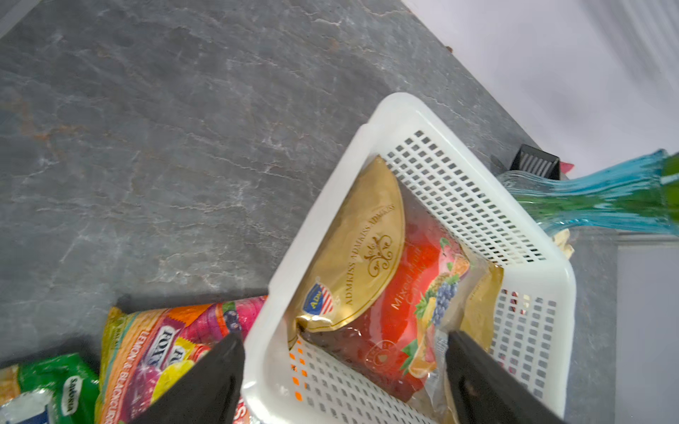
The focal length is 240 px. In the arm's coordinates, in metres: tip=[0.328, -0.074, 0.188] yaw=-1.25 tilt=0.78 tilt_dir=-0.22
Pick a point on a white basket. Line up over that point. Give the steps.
White basket: at (300, 387)
Spot straight below the gripper: (265, 288)
Offset right in the image ≈ 0.015 m
Offset up in the image ≈ -0.058 m
Image right, in the arm's axes = (cos(yaw), sin(yaw)) = (cos(-1.25), sin(-1.25)) = (0.315, -0.949)
Image up, in the arm's axes = (-sin(yaw), cos(yaw)) = (0.949, 0.315)
Move = offset right × image right + offset up × image up = 0.015 × (0.315, -0.949) + (-0.058) × (0.949, 0.315) = (-0.050, -0.033) m
Target = tip + move = (0.328, -0.074) + (-0.050, -0.033) = (0.278, -0.107) m
Length of the move = √((-0.050)² + (-0.033)²) = 0.060 m
Lined up before moving (within 0.02 m)? 0.060 ≥ 0.02, so no
